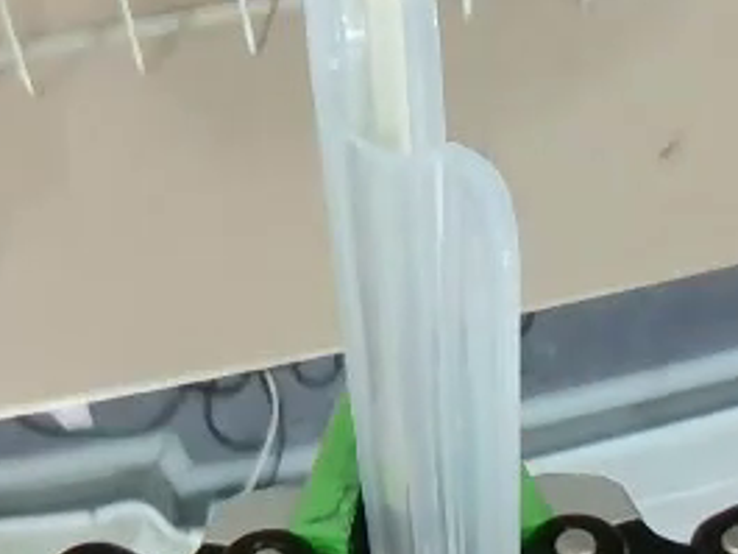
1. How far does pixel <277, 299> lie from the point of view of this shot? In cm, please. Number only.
49.5
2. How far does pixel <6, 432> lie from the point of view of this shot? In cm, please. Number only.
184.0
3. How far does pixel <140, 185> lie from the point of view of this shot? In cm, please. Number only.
46.5
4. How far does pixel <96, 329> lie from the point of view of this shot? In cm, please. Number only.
51.0
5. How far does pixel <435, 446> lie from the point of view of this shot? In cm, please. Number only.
11.6
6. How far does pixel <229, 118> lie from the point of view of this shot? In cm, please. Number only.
44.4
